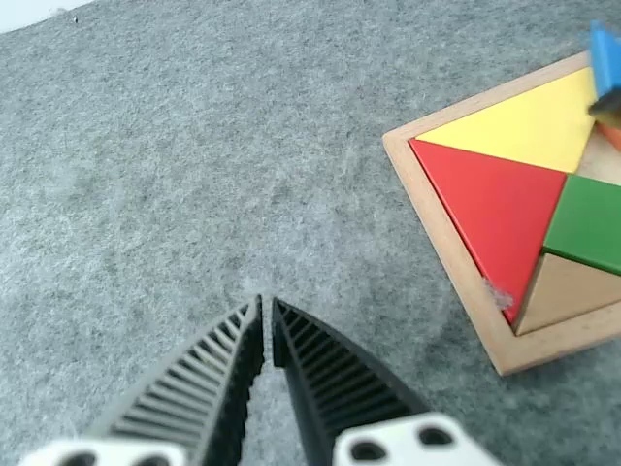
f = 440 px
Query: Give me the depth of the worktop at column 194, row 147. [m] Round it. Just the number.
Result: 0.26
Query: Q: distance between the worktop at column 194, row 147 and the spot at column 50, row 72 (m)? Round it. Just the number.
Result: 0.19
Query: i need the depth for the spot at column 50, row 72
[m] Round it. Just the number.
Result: 0.36
